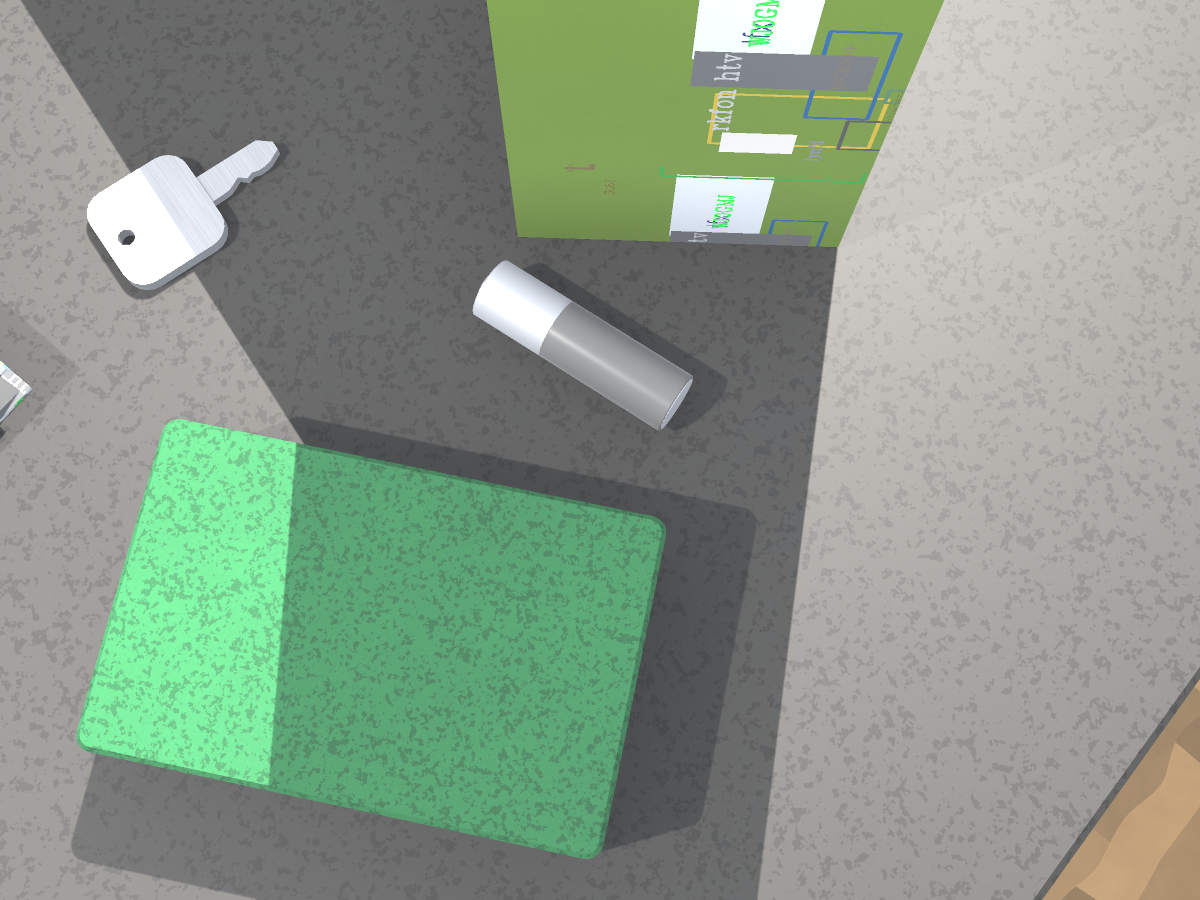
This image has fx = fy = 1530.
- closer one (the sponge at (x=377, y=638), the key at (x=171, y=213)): sponge
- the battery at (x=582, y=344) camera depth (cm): 33.3
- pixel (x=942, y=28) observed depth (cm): 36.6
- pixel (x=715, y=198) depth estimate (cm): 32.7
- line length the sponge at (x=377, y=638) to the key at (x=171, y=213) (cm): 11.7
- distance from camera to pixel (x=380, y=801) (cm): 29.6
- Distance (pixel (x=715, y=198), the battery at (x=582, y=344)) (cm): 4.2
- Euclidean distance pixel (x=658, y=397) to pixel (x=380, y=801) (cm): 10.3
